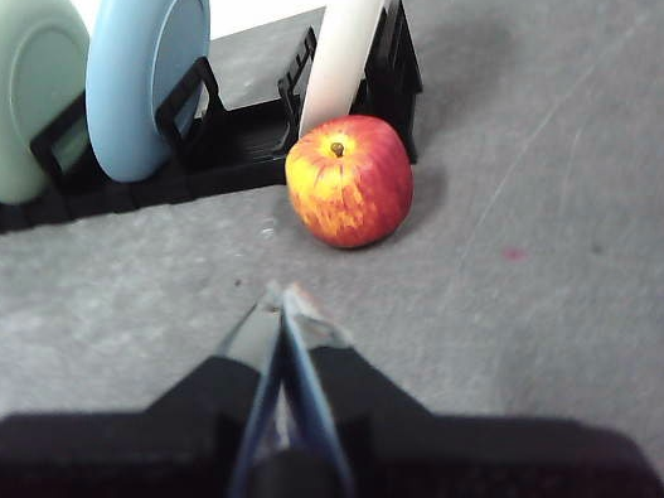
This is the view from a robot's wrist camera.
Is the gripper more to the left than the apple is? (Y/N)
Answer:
Y
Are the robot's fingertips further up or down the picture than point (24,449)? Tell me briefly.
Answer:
The robot's fingertips are further up in the picture.
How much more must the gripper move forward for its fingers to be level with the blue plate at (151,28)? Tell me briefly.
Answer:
Approx. 27cm.
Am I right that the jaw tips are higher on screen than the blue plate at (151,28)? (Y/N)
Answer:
N.
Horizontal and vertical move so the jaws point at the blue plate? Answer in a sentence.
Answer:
Translate 9cm to the left and 4cm up.
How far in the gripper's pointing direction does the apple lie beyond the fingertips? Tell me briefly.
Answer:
Estimated 16cm.
